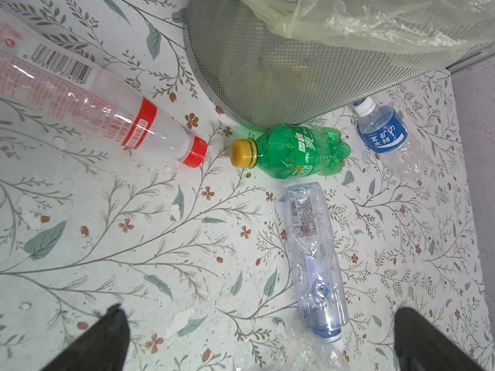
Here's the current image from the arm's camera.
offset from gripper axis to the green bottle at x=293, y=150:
right 3 cm, down 4 cm
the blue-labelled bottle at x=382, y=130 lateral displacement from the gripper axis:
right 18 cm
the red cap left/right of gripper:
left
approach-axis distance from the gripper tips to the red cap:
20 cm
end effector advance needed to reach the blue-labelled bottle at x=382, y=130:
36 cm
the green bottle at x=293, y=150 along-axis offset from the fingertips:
23 cm
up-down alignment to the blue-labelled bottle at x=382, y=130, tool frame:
down 7 cm
